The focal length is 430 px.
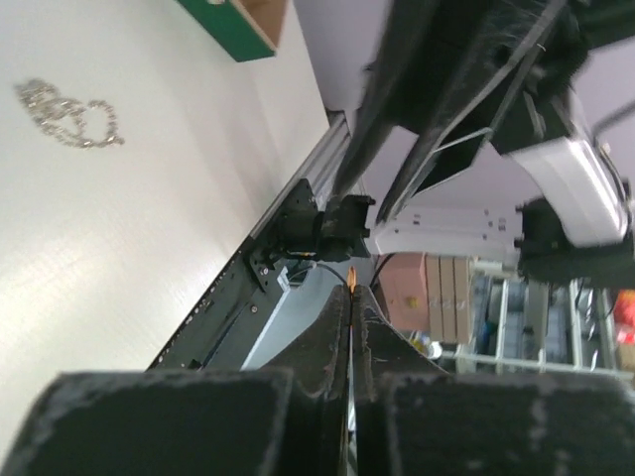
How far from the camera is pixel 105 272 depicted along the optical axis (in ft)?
1.327

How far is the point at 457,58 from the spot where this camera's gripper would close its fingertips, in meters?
0.124

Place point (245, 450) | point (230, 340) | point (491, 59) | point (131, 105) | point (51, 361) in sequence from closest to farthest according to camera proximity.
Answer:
1. point (245, 450)
2. point (491, 59)
3. point (51, 361)
4. point (131, 105)
5. point (230, 340)

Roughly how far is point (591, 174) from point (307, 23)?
58.0 cm

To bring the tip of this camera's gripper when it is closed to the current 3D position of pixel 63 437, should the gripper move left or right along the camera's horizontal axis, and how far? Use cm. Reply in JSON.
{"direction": "left", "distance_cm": 3.1}

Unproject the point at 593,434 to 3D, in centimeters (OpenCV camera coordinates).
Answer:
(2.0, 1.4, 2.8)

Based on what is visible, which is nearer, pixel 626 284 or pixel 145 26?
pixel 145 26

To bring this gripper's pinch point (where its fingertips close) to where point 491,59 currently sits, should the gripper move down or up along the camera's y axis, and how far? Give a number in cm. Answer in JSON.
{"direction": "up", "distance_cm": 9.2}

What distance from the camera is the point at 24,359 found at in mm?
347

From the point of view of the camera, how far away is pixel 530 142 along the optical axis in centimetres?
29.2

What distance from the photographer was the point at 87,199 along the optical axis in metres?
0.388

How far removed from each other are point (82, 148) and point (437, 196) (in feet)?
2.284

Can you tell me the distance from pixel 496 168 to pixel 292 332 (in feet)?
1.655

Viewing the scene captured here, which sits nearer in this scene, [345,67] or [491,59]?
[491,59]

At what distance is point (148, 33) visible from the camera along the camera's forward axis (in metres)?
0.439

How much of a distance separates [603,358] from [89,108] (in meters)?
4.648

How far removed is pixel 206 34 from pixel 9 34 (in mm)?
221

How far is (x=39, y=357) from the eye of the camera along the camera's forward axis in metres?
0.355

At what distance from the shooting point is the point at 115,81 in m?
0.410

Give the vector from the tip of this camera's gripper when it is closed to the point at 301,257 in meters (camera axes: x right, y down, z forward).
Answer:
(-0.036, 0.011, 0.509)

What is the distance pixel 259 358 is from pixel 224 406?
0.607 meters

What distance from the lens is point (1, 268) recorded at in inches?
13.04

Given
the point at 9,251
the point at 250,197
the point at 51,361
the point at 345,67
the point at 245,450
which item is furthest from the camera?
the point at 345,67

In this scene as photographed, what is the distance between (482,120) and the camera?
7.95 inches

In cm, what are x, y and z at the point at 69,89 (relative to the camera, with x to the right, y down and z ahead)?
(-20.4, -12.3, 37.2)

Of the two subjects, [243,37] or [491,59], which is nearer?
[491,59]

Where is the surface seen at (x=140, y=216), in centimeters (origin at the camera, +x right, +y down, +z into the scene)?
(-17.3, -2.1, 43.7)
